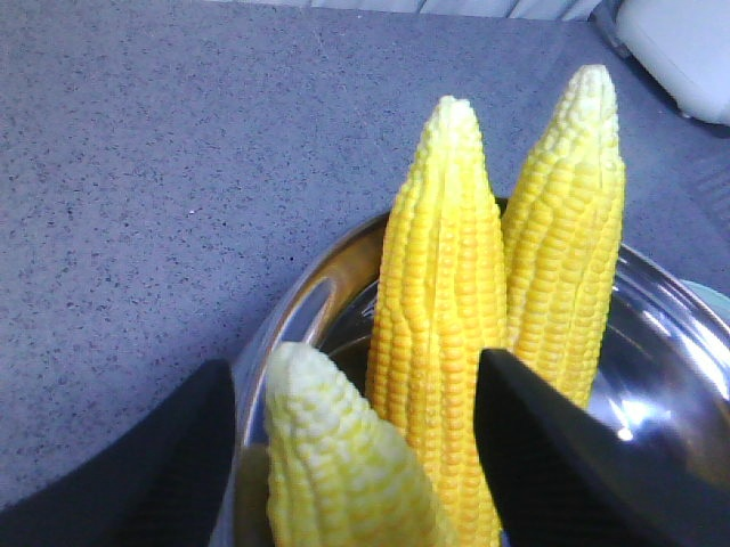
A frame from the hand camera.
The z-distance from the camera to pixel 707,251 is 54.9 centimetres.
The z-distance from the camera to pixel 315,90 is 46.2 centimetres.
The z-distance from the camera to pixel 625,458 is 7.8 centimetres.
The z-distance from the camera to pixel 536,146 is 21.9 centimetres.
